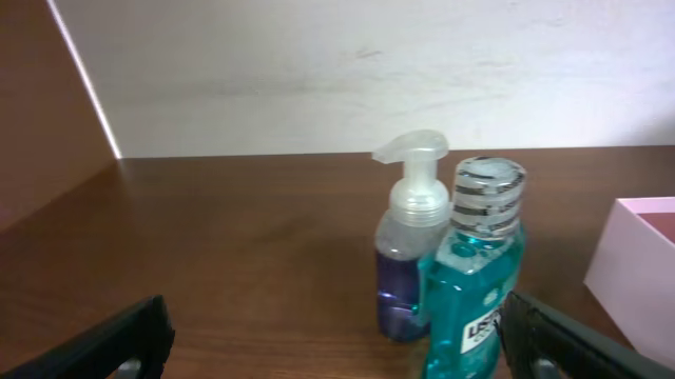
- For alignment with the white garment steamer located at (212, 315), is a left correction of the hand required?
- I don't see any white garment steamer in this image.
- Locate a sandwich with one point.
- I can't spot any sandwich.
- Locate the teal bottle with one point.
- (476, 284)
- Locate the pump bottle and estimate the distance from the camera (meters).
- (406, 258), 0.237m
